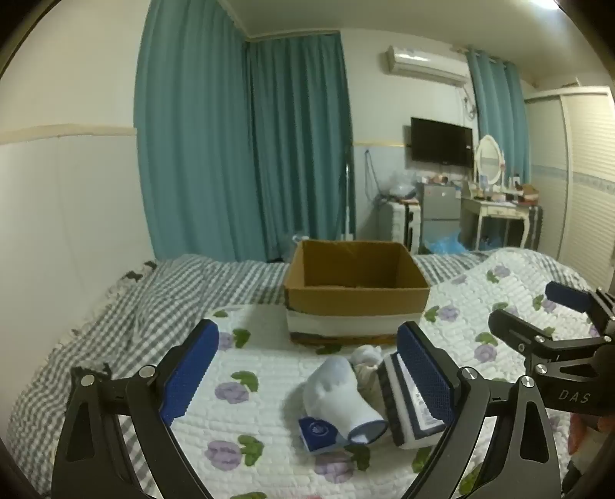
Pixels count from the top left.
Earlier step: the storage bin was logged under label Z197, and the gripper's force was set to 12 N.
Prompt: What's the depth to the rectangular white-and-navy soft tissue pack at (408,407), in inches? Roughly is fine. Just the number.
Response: 8

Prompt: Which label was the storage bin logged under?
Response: The storage bin was logged under label Z197.

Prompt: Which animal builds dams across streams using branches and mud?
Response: The beaver

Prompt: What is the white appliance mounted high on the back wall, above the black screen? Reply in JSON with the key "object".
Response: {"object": "air conditioner"}

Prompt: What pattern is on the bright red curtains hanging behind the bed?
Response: The curtains behind the bed are not red but teal, and they look plain.

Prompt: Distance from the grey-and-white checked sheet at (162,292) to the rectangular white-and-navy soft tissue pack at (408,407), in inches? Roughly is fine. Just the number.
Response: 20

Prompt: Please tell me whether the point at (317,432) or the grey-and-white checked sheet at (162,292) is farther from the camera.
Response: grey-and-white checked sheet

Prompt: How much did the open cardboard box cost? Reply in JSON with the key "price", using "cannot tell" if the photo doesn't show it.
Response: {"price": "cannot tell"}

